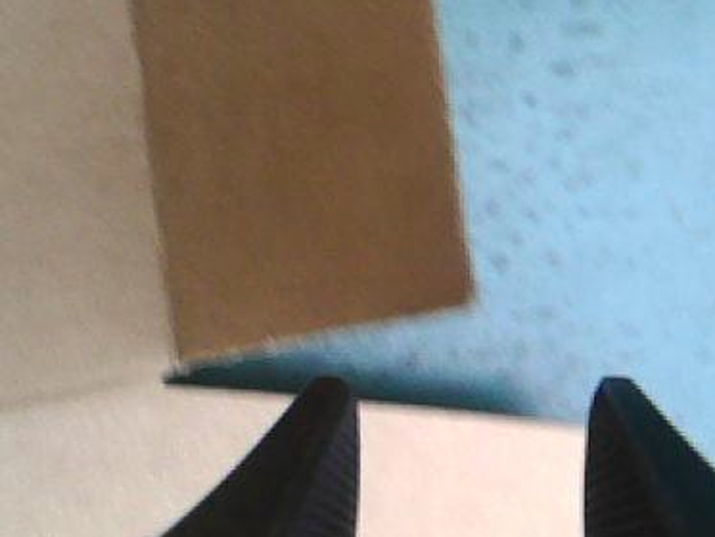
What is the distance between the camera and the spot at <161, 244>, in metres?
0.204 m.

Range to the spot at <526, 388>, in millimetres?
234 mm.

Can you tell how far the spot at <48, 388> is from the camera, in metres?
0.203 m.

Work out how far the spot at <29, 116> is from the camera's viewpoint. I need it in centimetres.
19.2 cm.

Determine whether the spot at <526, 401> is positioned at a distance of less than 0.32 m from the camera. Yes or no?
Yes.

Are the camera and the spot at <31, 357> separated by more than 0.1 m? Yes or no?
Yes.

